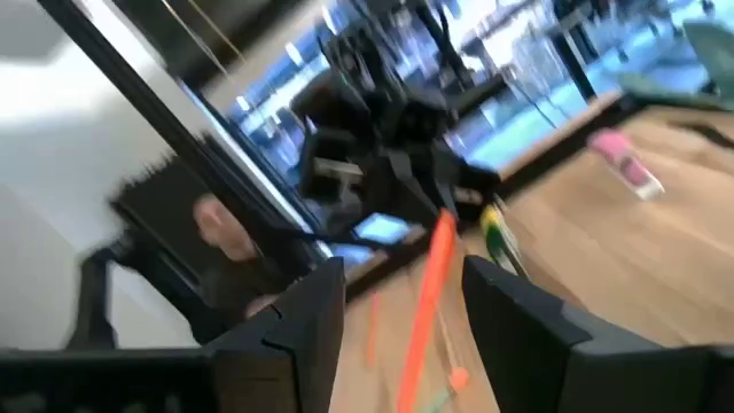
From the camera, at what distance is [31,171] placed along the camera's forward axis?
2387 millimetres

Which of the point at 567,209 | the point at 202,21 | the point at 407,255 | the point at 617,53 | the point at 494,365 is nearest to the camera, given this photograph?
the point at 494,365

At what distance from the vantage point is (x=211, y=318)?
2.638ft

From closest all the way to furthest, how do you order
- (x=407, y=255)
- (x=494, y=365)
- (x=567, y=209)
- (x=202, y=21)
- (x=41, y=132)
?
(x=494, y=365) → (x=567, y=209) → (x=407, y=255) → (x=41, y=132) → (x=202, y=21)

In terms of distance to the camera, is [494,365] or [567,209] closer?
[494,365]

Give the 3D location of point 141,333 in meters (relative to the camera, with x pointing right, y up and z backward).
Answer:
(-1.721, -0.922, -2.738)

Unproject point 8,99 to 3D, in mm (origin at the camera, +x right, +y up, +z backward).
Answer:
(-2434, 729, -2464)

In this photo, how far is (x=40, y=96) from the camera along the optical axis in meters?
2.622

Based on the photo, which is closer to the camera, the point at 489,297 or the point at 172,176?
the point at 489,297

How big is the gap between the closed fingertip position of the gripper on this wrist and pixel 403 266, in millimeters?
679

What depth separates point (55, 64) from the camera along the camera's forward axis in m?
2.796

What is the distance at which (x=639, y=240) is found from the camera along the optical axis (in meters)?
0.436

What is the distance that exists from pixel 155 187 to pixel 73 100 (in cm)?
95.0

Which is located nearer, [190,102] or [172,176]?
[172,176]

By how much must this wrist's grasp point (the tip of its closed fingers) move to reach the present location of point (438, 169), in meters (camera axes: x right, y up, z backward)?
(0.043, 0.051, -0.202)

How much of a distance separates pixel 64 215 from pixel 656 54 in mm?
4323

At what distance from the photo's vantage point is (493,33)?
3.333m

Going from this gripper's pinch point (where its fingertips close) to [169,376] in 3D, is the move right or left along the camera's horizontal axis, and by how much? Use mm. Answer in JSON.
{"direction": "left", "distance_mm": 30}

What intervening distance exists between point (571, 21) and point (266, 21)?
8.789 ft

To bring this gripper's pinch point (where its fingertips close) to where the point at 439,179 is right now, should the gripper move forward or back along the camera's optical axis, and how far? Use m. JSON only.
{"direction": "forward", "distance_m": 0.200}

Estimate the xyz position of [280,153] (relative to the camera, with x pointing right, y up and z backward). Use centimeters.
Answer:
(-99.6, 59.2, -397.5)

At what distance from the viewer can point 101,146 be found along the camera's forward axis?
2.812 metres

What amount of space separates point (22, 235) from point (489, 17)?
3807 mm

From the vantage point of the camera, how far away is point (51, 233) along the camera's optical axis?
7.650 feet

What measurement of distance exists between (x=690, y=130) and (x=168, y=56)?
161.65 inches

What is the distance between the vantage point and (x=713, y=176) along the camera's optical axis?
44.1cm

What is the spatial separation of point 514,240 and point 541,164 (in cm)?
22.8
